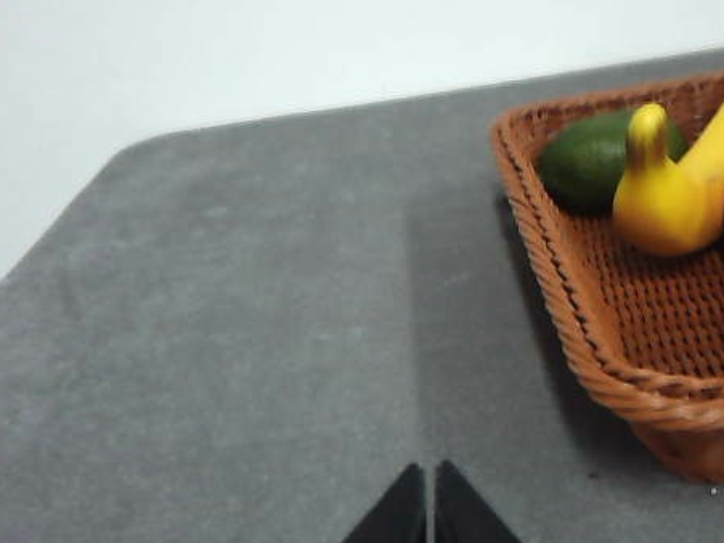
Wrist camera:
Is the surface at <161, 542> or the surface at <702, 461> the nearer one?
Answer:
The surface at <702, 461> is closer.
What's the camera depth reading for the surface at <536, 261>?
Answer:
Estimated at 290 millimeters.
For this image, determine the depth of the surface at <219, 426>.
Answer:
About 338 millimeters.
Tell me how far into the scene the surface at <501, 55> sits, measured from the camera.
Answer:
That's 708 millimeters.
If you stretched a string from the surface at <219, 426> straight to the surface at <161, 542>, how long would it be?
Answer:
roughly 65 millimeters
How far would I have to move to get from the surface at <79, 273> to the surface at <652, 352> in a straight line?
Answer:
That's roughly 373 millimeters.
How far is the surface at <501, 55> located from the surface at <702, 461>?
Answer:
roughly 542 millimeters
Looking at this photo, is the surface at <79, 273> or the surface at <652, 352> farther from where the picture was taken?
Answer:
The surface at <79, 273> is further away.
